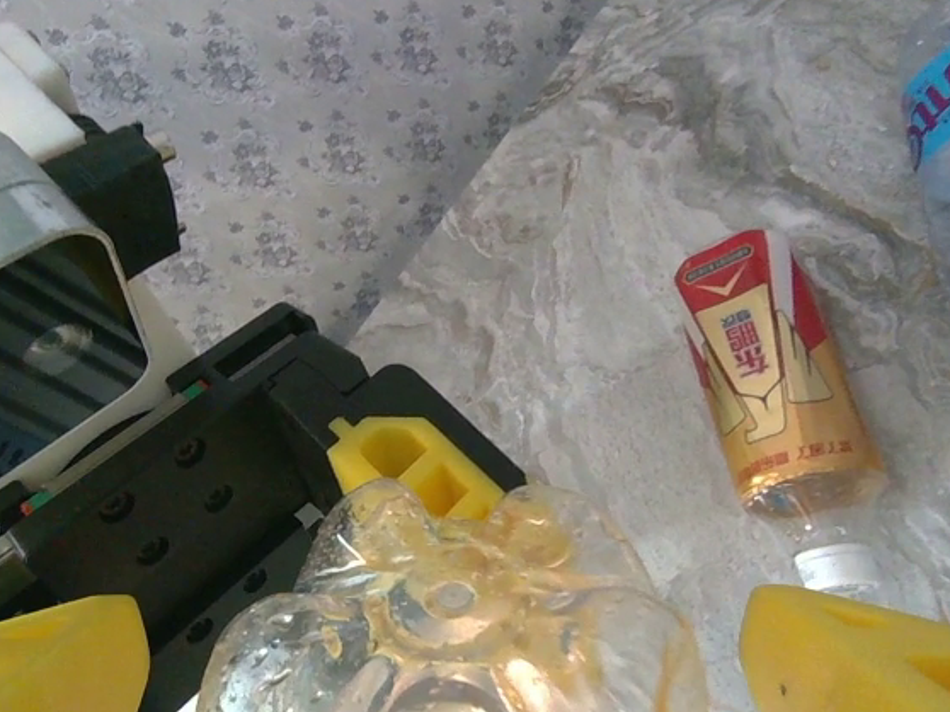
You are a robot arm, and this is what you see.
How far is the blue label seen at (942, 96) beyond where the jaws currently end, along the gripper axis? 261 mm.
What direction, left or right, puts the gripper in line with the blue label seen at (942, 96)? Right.
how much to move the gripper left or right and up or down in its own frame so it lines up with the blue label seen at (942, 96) 235 mm right, 57 mm up.
